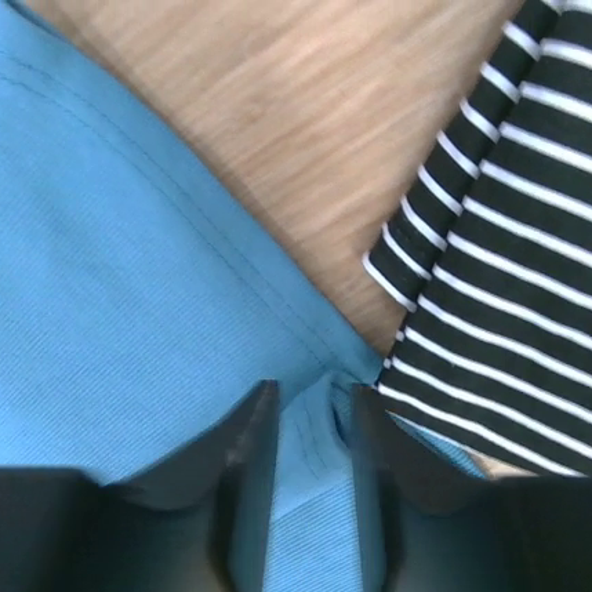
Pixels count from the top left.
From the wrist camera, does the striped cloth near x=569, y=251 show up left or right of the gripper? Right.
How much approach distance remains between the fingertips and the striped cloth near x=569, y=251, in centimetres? Approximately 1.5 cm.
